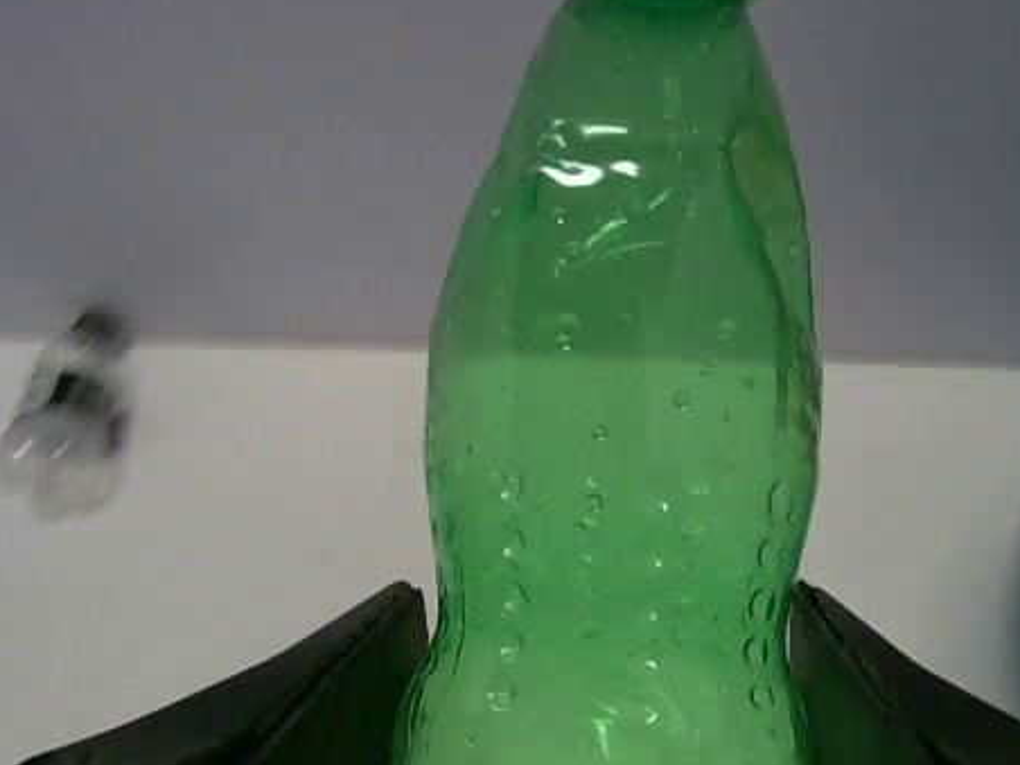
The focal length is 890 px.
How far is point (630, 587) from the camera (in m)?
0.11
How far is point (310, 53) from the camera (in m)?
0.45
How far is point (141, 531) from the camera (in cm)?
60.0
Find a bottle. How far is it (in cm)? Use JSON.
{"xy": [62, 443], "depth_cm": 59.0}
